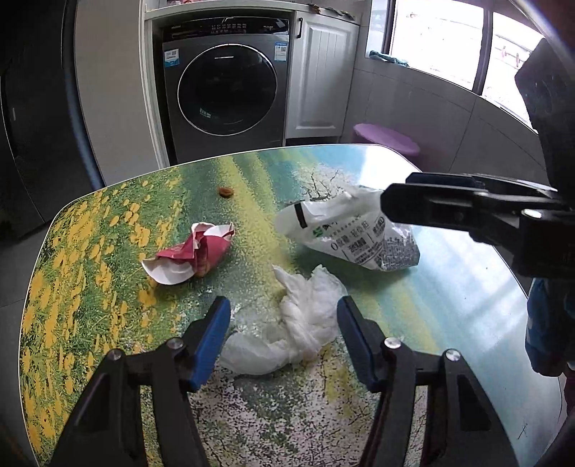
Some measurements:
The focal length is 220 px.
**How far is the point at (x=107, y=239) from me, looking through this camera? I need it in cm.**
17.5

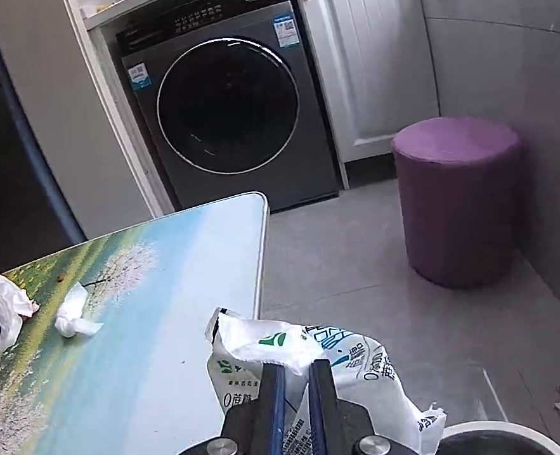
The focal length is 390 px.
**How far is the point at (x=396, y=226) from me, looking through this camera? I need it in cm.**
120.7

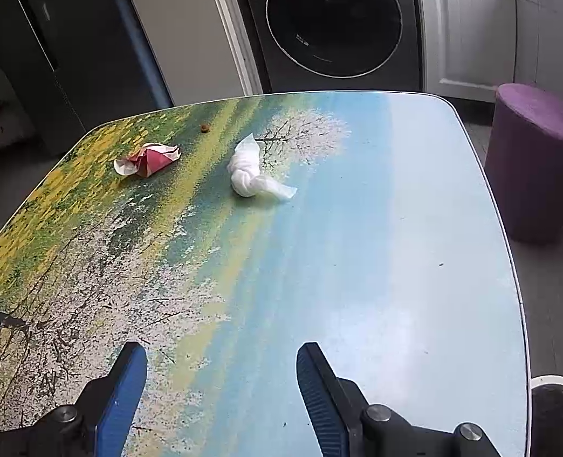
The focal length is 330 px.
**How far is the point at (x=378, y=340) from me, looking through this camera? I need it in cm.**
17.9

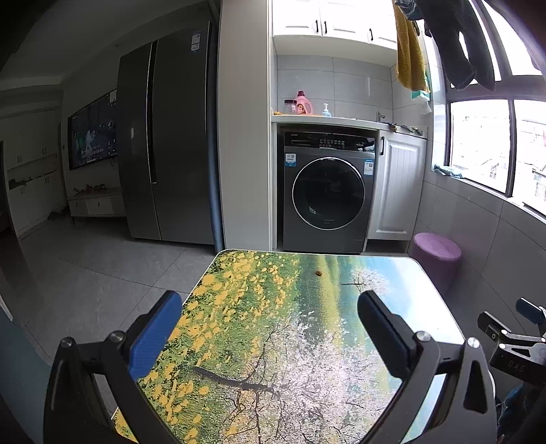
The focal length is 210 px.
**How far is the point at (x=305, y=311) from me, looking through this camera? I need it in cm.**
38.0

